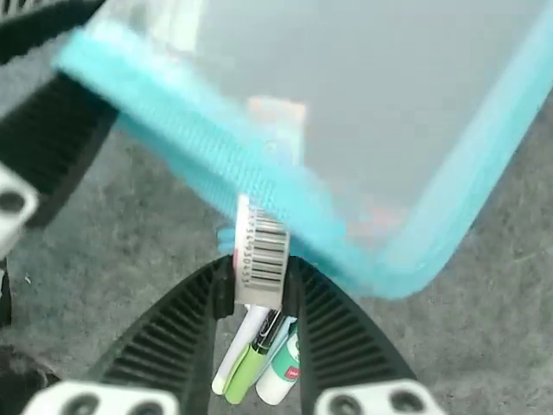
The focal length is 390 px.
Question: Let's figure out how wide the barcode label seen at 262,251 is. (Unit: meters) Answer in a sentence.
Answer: I'd estimate 0.017 metres.

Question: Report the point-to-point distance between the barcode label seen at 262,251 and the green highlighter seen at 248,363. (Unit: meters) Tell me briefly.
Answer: Roughly 0.145 metres in a straight line.

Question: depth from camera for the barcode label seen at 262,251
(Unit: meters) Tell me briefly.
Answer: 0.127 metres or so.

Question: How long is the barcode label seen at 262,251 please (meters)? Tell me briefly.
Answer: Roughly 0.032 metres.

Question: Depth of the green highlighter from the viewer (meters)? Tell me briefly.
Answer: About 0.245 metres.

